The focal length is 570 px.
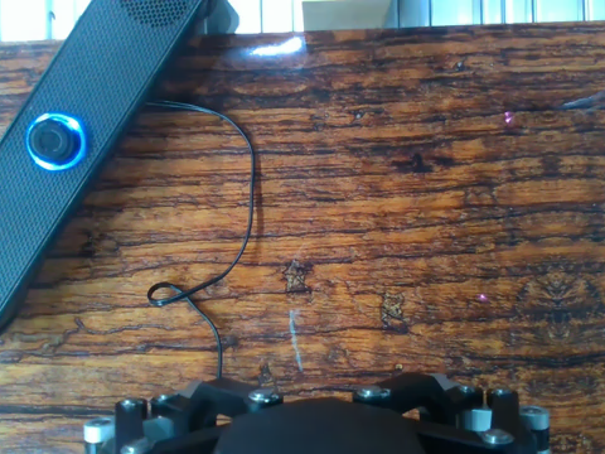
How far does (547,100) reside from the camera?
1.384ft

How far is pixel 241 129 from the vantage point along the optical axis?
427 mm

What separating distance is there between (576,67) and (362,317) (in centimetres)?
24.8

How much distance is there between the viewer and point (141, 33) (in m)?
0.370

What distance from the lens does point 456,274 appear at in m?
0.424

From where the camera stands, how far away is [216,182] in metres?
0.428

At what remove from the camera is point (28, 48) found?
43.0 cm

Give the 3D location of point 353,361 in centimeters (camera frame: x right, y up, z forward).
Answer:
(3.8, -10.1, 42.6)

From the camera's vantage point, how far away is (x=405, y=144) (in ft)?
1.393

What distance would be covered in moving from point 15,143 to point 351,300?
0.817ft

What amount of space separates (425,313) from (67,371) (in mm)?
269

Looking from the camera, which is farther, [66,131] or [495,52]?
[495,52]

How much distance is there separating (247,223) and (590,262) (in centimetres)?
26.0

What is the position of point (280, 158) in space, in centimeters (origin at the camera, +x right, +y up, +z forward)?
(-1.6, 5.2, 42.7)

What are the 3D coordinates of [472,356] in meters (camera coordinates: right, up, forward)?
(0.127, -0.097, 0.424)

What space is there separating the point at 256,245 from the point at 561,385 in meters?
0.252

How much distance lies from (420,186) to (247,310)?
0.524 feet

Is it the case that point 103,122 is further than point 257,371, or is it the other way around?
point 257,371

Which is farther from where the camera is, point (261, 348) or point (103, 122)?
point (261, 348)

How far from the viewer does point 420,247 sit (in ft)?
1.393

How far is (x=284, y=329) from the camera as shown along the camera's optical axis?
16.81 inches
